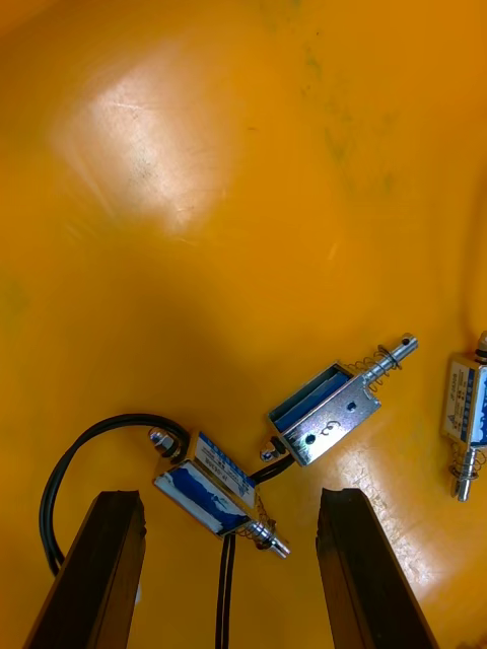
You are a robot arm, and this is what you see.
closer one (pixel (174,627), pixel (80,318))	Pixel (80,318).
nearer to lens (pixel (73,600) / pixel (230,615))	Pixel (73,600).
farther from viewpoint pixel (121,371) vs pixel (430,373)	Pixel (430,373).
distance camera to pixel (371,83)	4.5 in.
